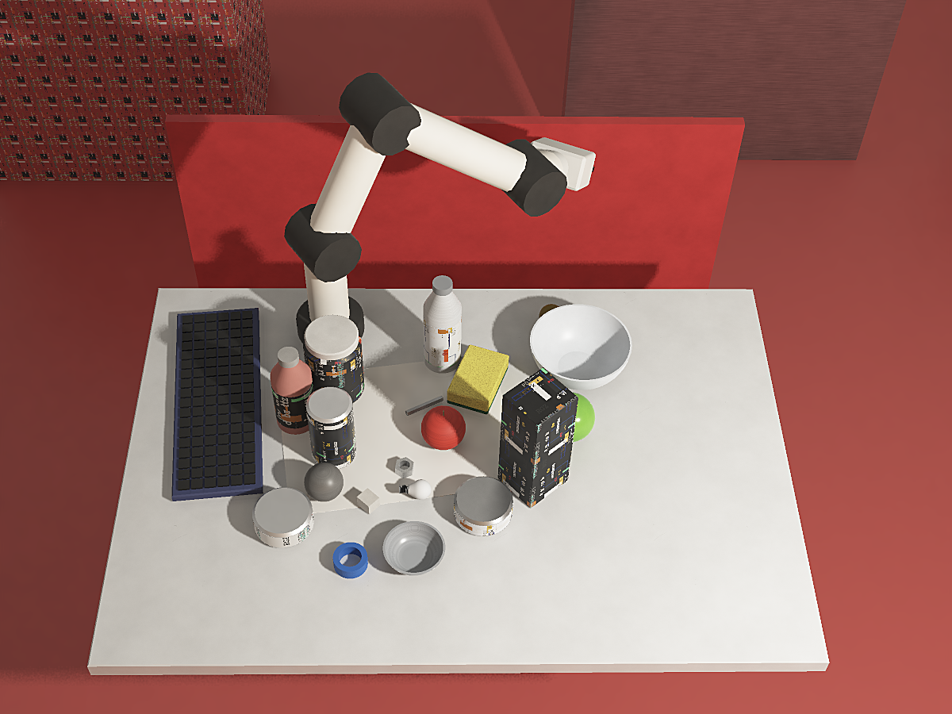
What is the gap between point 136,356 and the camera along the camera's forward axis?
3.126 m

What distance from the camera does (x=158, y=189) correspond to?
3.496m

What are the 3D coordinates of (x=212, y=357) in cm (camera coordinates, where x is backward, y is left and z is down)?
(-208.2, 41.3, 0.1)

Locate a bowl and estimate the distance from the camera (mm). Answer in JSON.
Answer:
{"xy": [414, 548], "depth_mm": 1878}

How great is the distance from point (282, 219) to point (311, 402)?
682 millimetres

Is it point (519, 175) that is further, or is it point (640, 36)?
point (640, 36)

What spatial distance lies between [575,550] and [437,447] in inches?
10.06

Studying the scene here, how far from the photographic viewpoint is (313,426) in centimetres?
189.3

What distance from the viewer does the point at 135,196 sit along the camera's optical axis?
11.406 ft

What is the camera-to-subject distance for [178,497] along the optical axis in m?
1.917

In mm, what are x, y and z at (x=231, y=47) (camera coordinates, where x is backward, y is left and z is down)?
(-3187, 587, -743)

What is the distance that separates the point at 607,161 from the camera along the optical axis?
238.4cm

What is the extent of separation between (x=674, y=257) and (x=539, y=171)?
26.84 inches

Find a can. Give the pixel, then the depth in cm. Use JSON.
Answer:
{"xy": [483, 505], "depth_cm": 188.9}

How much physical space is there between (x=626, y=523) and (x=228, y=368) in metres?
0.659

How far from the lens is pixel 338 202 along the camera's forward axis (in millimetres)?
1924

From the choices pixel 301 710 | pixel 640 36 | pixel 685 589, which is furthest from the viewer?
pixel 640 36

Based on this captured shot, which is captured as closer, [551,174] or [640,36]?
[551,174]

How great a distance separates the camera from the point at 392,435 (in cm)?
200.9
